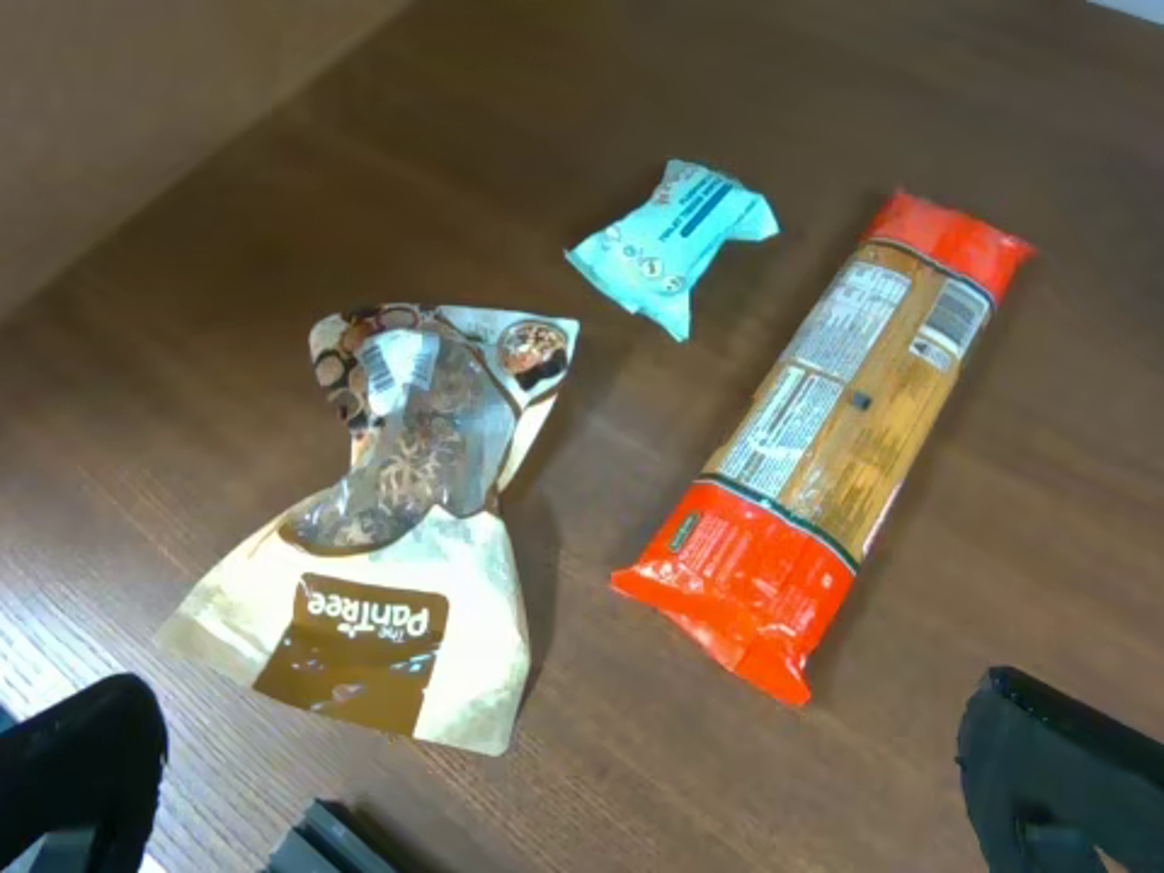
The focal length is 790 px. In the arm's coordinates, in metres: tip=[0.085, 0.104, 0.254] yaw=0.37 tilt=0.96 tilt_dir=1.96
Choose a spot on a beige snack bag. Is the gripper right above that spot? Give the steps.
Beige snack bag: at (352, 614)
Going straight down, the gripper lands at: (596, 827)
Offset right in the image ≈ -0.108 m
Offset up in the image ≈ 0.082 m
Image right, in the arm's axes = (cos(yaw), sin(yaw)) = (cos(0.37), sin(0.37)) = (0.932, 0.362)
Image up, in the arm's axes = (-sin(yaw), cos(yaw)) = (-0.362, 0.932)
Move = offset right * image right + offset up * image up = -0.108 * (0.932, 0.362) + 0.082 * (-0.362, 0.932) = (-0.130, 0.037) m
Target = tip + move = (0.085, 0.104) + (-0.130, 0.037) = (-0.045, 0.141) m
Distance to move = sqrt((-0.130)^2 + 0.037^2) = 0.135 m
Lined up (within 0.02 m)? 0.135 >= 0.02, so no
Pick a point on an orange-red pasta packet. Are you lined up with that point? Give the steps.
Orange-red pasta packet: at (757, 549)
Going straight down, the gripper lands at: (596, 827)
Offset right in the image ≈ 0.072 m
Offset up in the image ≈ 0.111 m
Image right, in the arm's axes = (cos(yaw), sin(yaw)) = (cos(0.37), sin(0.37)) = (0.932, 0.362)
Image up, in the arm's axes = (-sin(yaw), cos(yaw)) = (-0.362, 0.932)
Move = offset right * image right + offset up * image up = 0.072 * (0.932, 0.362) + 0.111 * (-0.362, 0.932) = (0.027, 0.130) m
Target = tip + move = (0.085, 0.104) + (0.027, 0.130) = (0.112, 0.234) m
Distance to move = sqrt(0.027^2 + 0.130^2) = 0.133 m
Lined up (within 0.02 m)? 0.133 >= 0.02, so no
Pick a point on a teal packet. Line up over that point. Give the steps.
Teal packet: at (643, 258)
Going straight down, the gripper lands at: (596, 827)
Offset right in the image ≈ 0.025 m
Offset up in the image ≈ 0.274 m
Image right, in the arm's axes = (cos(yaw), sin(yaw)) = (cos(0.37), sin(0.37)) = (0.932, 0.362)
Image up, in the arm's axes = (-sin(yaw), cos(yaw)) = (-0.362, 0.932)
Move = offset right * image right + offset up * image up = 0.025 * (0.932, 0.362) + 0.274 * (-0.362, 0.932) = (-0.076, 0.264) m
Target = tip + move = (0.085, 0.104) + (-0.076, 0.264) = (0.009, 0.368) m
Distance to move = sqrt((-0.076)^2 + 0.264^2) = 0.275 m
Lined up before the move (within 0.02 m)? 0.275 >= 0.02, so no
